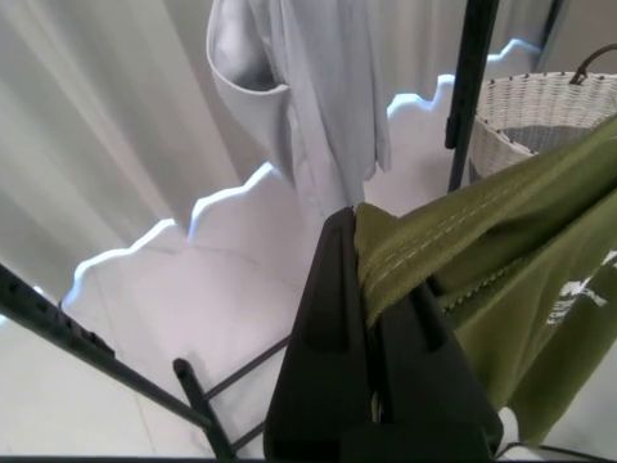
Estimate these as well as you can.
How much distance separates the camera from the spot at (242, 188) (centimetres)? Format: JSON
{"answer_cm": 145.3}
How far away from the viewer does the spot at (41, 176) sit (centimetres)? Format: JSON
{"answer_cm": 107.5}
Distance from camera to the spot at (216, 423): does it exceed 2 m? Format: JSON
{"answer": false}
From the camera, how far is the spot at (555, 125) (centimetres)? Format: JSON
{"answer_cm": 97.5}
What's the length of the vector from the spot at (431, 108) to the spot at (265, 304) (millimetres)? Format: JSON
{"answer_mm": 990}
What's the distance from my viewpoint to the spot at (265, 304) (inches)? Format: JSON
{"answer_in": 46.2}
